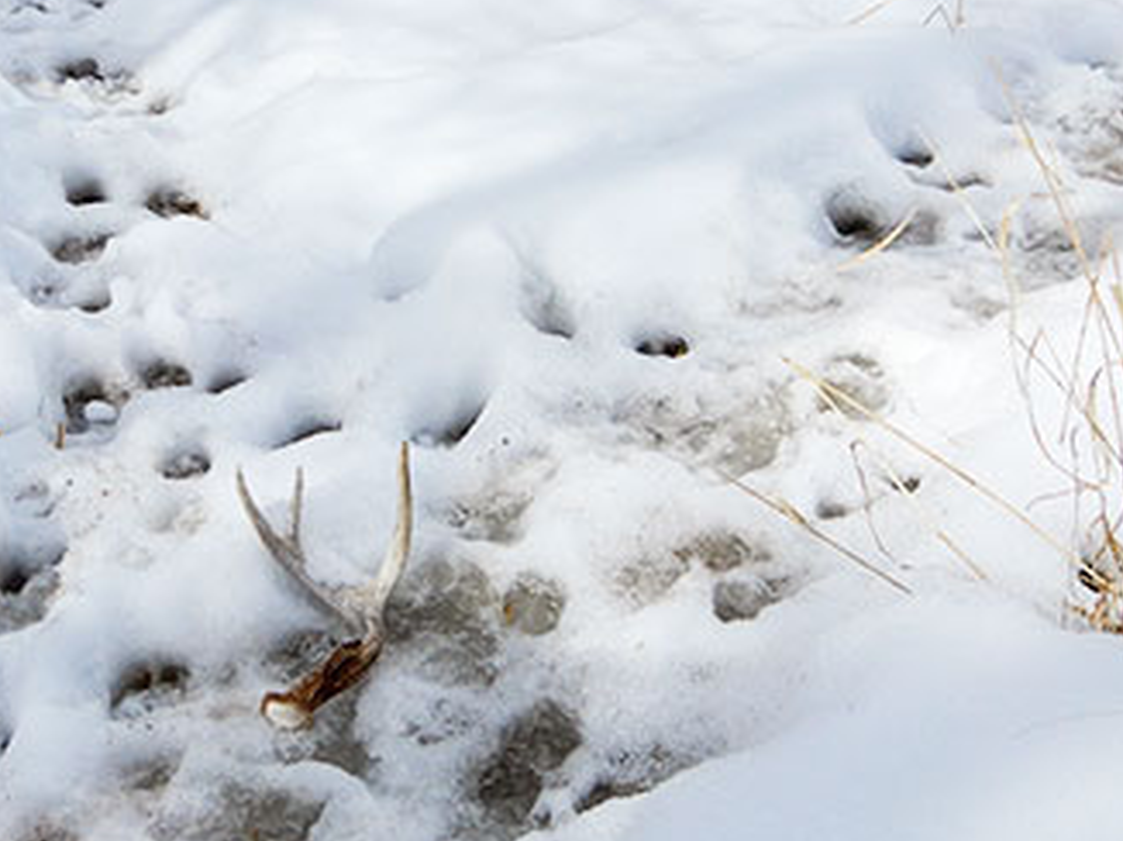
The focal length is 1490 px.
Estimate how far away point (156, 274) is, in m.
2.27
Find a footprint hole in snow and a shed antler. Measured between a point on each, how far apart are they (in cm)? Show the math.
Footprint hole in snow: at (239, 822), depth ≈ 149.2 cm
Shed antler: at (332, 604), depth ≈ 168.9 cm
Gap in the image plane ≈ 21.3 cm
Depth gap = 168.9 - 149.2 = 19.7 cm
Total distance = √(gap in the image plane² + depth gap²) = √(21.3² + 19.7²) = 29.0 cm
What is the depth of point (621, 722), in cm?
154.7
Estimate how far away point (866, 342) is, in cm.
196.1
